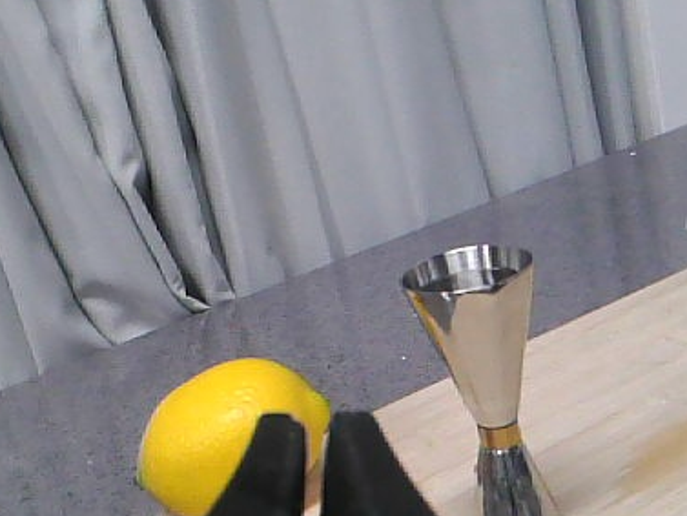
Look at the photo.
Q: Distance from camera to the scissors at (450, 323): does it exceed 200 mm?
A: not in the image
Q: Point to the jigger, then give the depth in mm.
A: (494, 403), 316 mm
